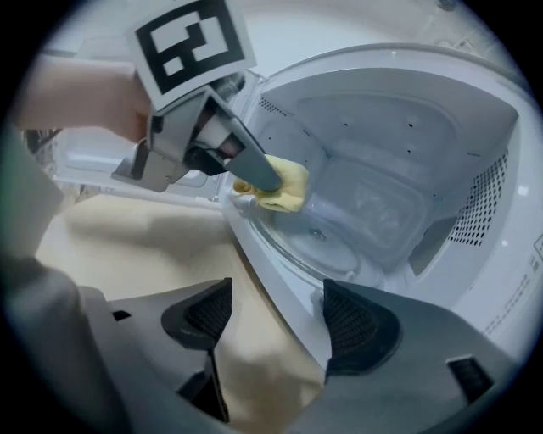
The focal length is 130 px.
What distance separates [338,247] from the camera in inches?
8.04

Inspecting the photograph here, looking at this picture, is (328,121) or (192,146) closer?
(192,146)

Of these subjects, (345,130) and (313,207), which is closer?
(345,130)

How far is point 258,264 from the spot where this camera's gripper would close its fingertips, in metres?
0.02

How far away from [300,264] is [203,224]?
0.16 metres

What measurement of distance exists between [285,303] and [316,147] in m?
0.32

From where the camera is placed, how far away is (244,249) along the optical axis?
14.7 centimetres

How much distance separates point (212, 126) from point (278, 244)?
119 millimetres

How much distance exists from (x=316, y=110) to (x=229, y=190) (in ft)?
0.65

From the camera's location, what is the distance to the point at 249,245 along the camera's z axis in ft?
0.46

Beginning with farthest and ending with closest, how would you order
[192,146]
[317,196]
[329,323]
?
[317,196], [192,146], [329,323]

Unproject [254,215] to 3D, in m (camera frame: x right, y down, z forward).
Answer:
(-0.024, -0.002, 0.160)

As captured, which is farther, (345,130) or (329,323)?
(345,130)

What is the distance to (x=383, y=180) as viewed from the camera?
22.6 centimetres

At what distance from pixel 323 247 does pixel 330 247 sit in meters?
0.02

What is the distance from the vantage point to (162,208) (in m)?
0.17

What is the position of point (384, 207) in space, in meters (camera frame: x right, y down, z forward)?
(0.244, -0.022, 0.228)

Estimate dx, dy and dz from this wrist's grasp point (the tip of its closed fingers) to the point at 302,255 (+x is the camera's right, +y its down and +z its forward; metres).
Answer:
(0.039, -0.011, 0.027)

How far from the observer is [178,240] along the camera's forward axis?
5.63 inches

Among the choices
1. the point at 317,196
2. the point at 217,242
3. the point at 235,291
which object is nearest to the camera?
the point at 235,291

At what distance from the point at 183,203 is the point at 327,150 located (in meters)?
0.35

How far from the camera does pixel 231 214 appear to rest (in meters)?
0.18

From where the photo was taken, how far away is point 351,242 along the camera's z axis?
10.00 inches

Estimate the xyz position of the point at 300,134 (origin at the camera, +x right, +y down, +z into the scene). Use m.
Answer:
(0.059, -0.175, 0.241)

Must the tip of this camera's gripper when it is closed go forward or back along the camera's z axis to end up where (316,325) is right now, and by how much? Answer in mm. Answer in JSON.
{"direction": "back", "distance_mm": 28}

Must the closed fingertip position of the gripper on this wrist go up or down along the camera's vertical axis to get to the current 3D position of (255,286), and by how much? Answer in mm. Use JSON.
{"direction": "down", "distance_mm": 27}

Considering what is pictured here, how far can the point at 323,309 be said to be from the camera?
95 millimetres
